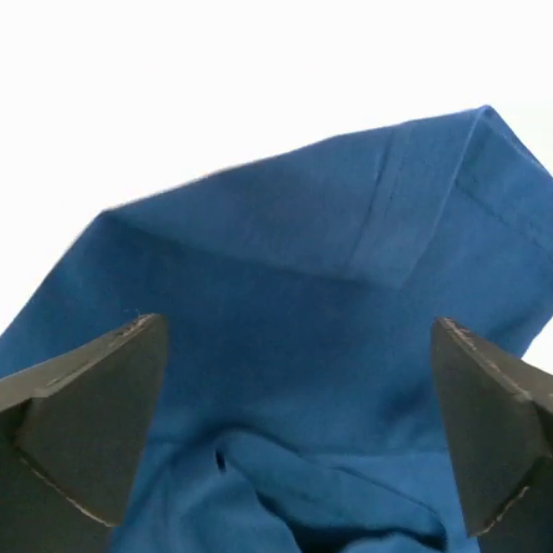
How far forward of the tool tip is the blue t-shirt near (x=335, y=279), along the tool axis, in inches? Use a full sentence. The approach-axis offset between the TCP and the blue t-shirt near (x=335, y=279) is 1.3 in.
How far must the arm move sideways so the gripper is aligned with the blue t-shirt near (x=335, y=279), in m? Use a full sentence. The left-right offset of the blue t-shirt near (x=335, y=279) with respect to the end effector is 0.014 m to the right.
